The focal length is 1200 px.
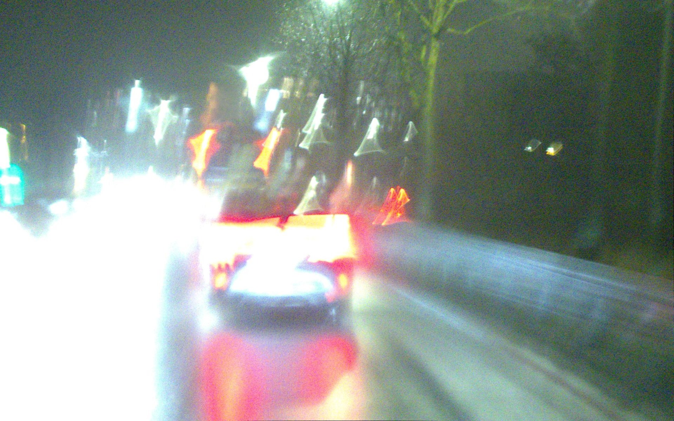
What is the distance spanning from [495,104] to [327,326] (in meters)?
30.2

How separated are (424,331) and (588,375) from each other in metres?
3.58

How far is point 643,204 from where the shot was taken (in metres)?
31.3

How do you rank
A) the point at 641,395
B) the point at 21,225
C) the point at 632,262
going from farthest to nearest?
the point at 632,262
the point at 21,225
the point at 641,395

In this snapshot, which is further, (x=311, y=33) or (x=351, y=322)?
(x=311, y=33)

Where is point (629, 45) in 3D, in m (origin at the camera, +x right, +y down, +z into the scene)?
(3.51, -1.90, 14.33)

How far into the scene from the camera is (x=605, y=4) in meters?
14.2

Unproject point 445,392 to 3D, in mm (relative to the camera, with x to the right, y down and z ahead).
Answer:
(835, 1395, 9052)

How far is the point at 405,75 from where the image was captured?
87.5ft

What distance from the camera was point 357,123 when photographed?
38.2 m

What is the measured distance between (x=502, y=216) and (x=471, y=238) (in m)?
3.03

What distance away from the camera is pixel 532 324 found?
13.0 m

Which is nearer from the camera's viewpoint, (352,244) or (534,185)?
(352,244)

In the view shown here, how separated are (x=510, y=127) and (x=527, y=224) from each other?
11.5ft

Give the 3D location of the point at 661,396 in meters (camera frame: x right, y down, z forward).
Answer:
(2.32, 1.35, 8.54)

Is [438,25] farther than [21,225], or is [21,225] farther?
[438,25]

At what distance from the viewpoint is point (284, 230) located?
13211 mm

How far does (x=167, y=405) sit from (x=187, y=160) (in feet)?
108

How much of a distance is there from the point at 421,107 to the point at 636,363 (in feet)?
54.0

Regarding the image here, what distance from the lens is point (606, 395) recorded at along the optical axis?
868 centimetres

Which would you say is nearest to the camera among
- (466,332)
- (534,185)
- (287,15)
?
(466,332)

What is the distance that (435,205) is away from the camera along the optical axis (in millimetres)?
26523

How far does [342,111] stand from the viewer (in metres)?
37.8
